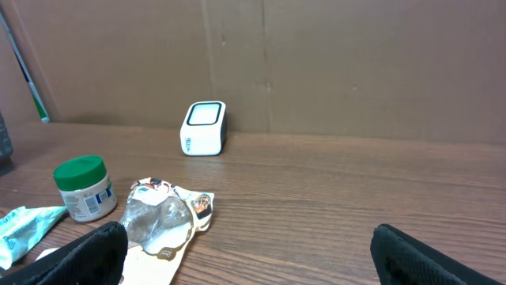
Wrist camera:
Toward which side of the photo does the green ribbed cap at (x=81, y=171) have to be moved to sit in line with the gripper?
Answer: right
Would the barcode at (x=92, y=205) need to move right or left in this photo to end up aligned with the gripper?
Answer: right
